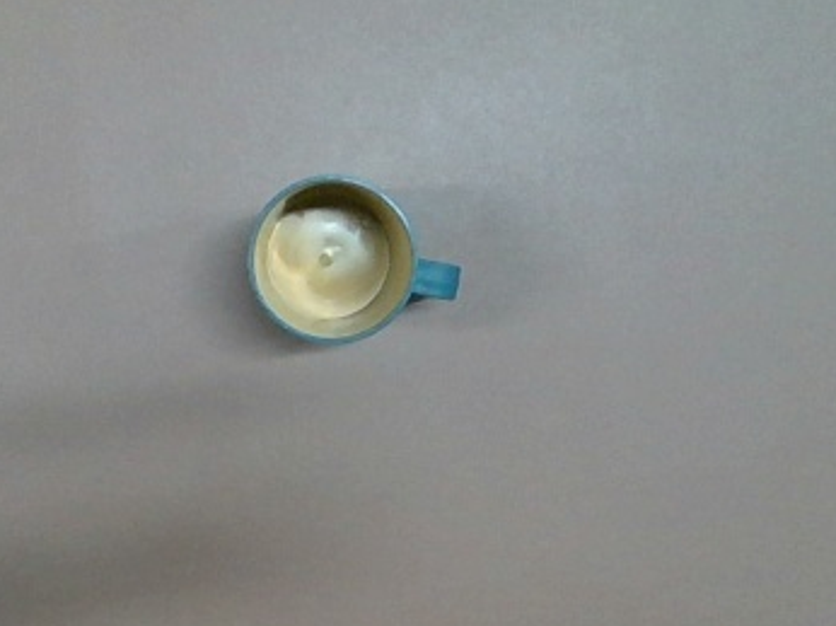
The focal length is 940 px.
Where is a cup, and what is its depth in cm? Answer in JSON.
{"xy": [334, 267], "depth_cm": 55.0}
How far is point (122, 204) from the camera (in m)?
0.544
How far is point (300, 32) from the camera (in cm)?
52.7
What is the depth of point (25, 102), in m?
0.534
